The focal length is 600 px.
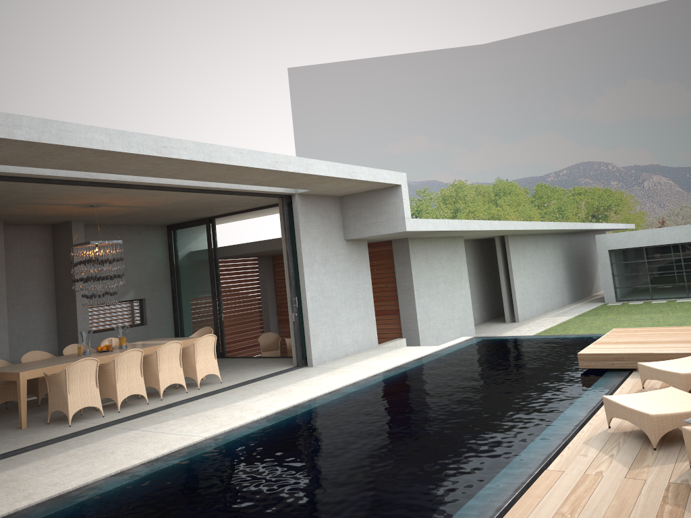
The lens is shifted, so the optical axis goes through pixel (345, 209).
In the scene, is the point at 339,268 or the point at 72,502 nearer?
the point at 72,502

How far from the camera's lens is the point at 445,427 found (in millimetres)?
6175

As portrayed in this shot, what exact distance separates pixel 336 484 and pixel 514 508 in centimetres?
150

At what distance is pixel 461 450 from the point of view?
5.38m

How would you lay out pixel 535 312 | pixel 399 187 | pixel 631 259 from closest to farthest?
pixel 399 187 → pixel 535 312 → pixel 631 259

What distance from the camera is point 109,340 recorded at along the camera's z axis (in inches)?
1605

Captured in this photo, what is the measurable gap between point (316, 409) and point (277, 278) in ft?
33.2

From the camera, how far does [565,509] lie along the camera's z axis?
394cm

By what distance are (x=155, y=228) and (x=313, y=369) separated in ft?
19.5

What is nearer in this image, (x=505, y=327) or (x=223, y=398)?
(x=223, y=398)

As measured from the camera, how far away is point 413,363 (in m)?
10.4

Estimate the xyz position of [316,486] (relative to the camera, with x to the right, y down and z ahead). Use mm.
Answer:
(-239, 2266, 4864)

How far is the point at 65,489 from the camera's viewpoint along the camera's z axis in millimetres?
5437

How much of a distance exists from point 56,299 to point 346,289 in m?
5.93

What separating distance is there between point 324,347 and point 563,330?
28.5 ft

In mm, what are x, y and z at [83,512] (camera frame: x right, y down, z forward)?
(-2123, 2458, 4830)

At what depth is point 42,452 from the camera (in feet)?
22.4

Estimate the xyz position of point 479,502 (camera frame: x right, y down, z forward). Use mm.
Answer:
(946, 2076, 4211)

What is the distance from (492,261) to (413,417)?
1697cm

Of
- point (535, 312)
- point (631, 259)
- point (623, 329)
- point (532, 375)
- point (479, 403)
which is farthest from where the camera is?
point (631, 259)

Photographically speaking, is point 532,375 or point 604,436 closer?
point 604,436

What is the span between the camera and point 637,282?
932 inches

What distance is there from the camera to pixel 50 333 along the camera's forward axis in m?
12.0
